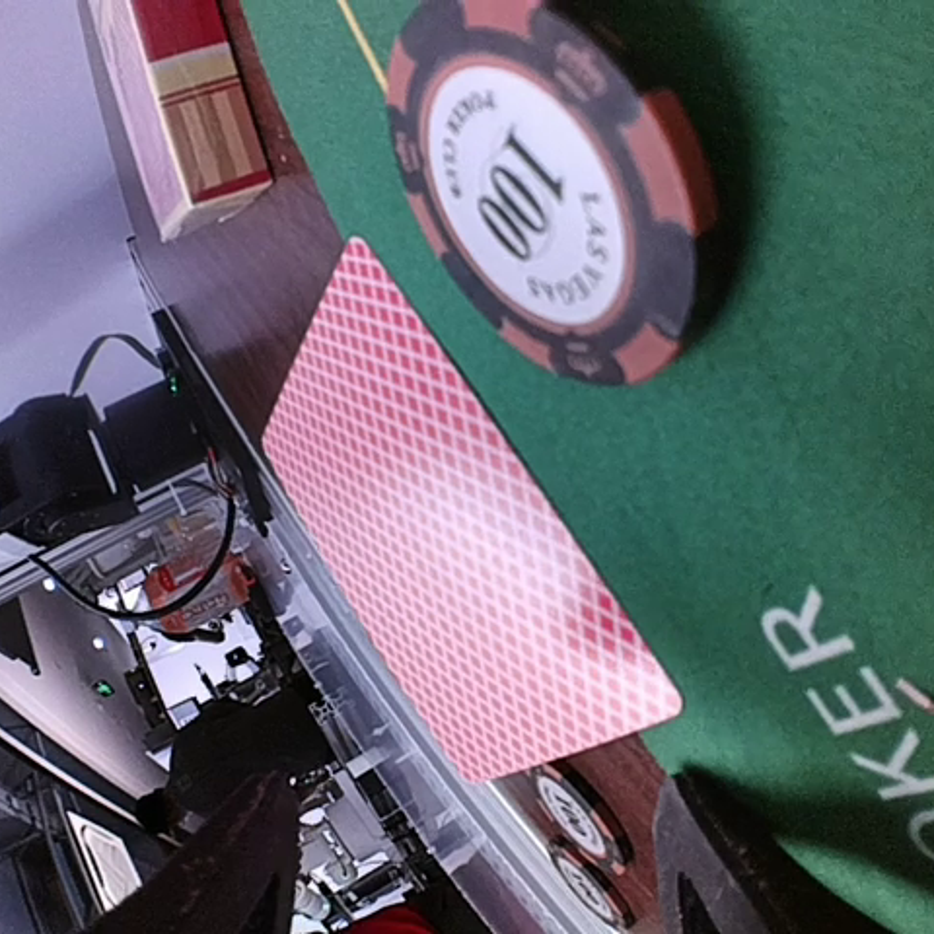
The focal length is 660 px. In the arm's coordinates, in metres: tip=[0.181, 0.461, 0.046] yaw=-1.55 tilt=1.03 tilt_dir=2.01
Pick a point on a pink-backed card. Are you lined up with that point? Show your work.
Pink-backed card: at (489, 613)
Going straight down, the gripper lands at: (568, 756)
Error right in the picture ≈ -0.024 m
Error up in the picture ≈ 0.013 m
Picture right, in the arm's axes = (cos(yaw), sin(yaw)) = (cos(-1.55), sin(-1.55)) = (0.021, -1.000)
Picture up, in the arm's axes = (-sin(yaw), cos(yaw)) = (1.000, 0.021)
Move = error right × picture right + error up × picture up = -0.024 × (0.021, -1.000) + 0.013 × (1.000, 0.021) = (0.012, 0.024) m
New position = tip + move = (0.181, 0.461) + (0.012, 0.024) = (0.193, 0.485) m
Length of the move = √(0.012² + 0.024²) = 0.027 m
Lined up (within 0.02 m)? 0.027 ≥ 0.02, so no
